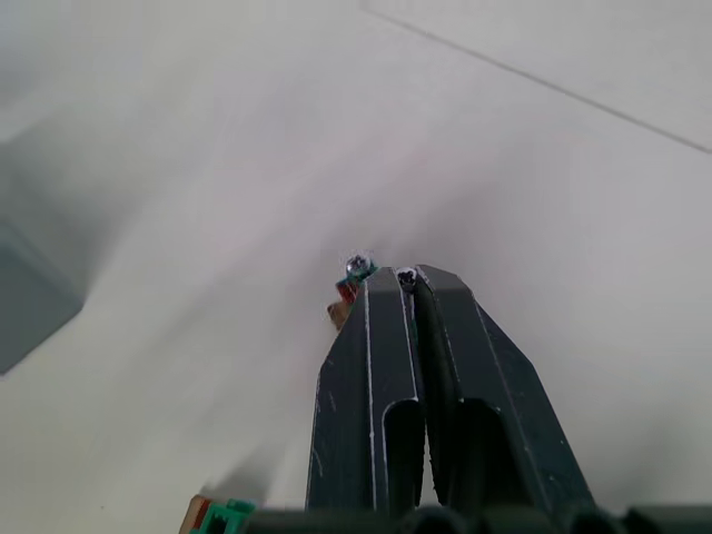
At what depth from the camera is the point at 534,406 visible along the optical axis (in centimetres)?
6.1

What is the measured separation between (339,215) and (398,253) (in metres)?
0.026

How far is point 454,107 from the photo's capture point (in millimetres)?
175

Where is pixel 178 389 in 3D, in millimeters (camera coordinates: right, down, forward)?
(-52, 36, 125)

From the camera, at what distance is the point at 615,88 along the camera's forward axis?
0.566 feet

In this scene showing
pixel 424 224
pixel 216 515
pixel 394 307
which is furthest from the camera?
pixel 424 224

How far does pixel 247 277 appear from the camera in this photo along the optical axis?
0.142m

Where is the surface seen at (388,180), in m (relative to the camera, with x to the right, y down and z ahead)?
(0.011, -0.030, 0.157)

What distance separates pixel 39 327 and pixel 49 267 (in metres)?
0.019

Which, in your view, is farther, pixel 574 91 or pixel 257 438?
pixel 574 91

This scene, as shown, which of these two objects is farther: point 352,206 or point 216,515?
point 352,206

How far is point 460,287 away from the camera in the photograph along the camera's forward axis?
0.257ft

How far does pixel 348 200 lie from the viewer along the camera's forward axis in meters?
0.154

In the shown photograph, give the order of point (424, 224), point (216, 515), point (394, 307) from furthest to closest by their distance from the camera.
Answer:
point (424, 224) → point (216, 515) → point (394, 307)

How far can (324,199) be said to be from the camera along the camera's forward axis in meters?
0.156

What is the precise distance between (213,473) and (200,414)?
16 millimetres

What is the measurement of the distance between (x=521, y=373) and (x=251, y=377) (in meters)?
0.083

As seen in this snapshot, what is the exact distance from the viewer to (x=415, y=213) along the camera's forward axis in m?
0.149

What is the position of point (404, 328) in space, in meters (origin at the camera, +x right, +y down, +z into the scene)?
(0.008, 0.010, 0.070)

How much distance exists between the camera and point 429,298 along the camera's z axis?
7.6cm

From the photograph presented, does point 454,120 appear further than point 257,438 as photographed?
Yes

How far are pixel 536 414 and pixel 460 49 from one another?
0.178 m

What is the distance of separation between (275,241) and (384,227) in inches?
1.46
